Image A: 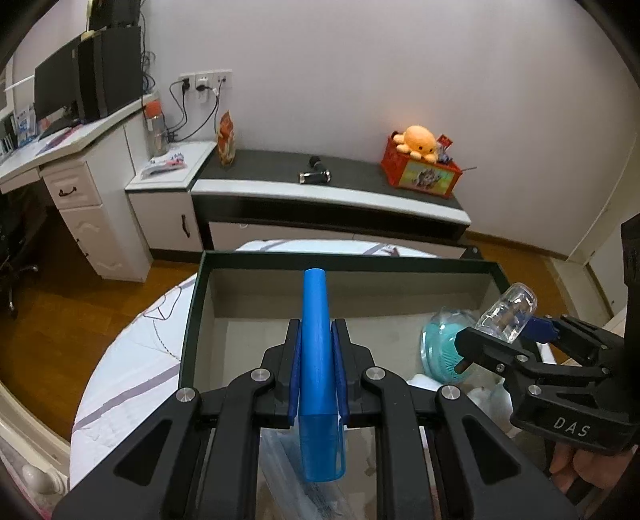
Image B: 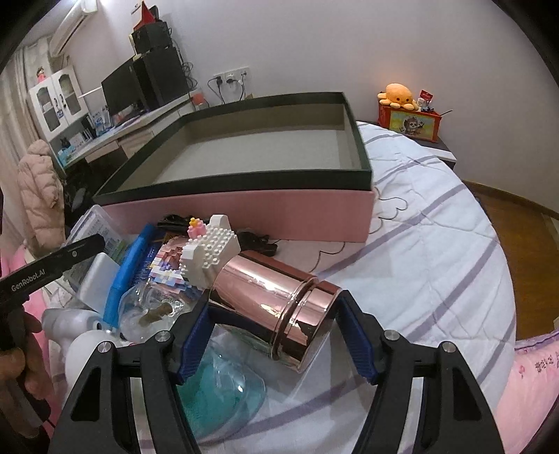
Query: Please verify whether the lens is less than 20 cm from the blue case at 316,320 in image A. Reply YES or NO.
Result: YES
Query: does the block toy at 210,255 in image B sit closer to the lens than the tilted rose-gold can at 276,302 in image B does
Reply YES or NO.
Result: NO
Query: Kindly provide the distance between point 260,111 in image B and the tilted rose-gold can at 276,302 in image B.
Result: 31.5 cm
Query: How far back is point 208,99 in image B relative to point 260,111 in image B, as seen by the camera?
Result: 86.8 cm
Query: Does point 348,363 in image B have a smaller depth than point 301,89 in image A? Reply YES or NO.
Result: YES
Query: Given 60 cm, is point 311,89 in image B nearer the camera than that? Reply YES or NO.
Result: NO
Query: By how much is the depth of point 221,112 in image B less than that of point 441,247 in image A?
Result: 72.6 cm
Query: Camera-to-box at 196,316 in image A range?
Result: 14.3 cm
